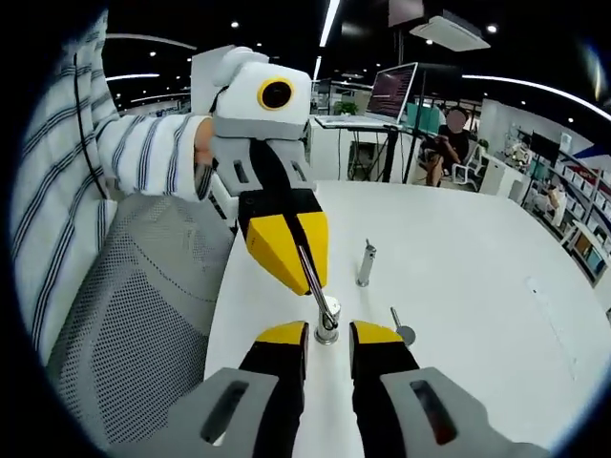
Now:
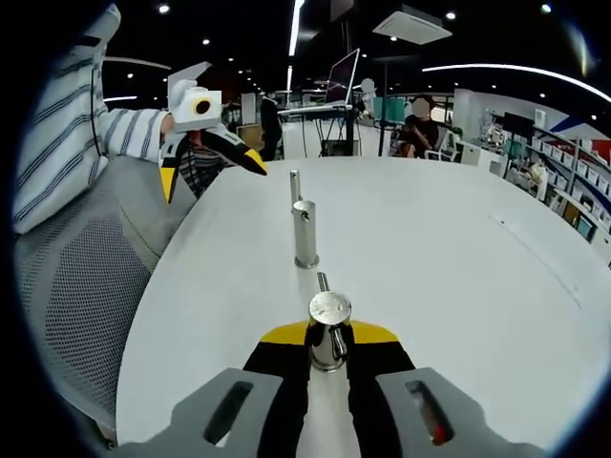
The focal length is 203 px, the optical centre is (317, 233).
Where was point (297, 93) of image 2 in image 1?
[325, 85]
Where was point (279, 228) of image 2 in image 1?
[347, 310]
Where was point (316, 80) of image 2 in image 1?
[344, 73]
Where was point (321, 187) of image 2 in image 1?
[378, 239]
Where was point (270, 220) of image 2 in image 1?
[335, 296]
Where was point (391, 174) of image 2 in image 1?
[441, 219]
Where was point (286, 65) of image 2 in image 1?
[316, 55]
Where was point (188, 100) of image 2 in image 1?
moved
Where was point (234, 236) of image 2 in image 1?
[297, 317]
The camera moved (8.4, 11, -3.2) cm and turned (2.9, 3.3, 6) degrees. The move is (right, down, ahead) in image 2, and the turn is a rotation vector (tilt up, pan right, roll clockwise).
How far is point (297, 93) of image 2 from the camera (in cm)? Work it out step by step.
Match in image 1: (325, 85)
Lens distortion: too large to triangulate
Depth by eye: about 403.0 cm
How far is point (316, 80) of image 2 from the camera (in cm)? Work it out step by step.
Match in image 1: (344, 73)
Lens distortion: too large to triangulate
Depth by eye: about 392.9 cm
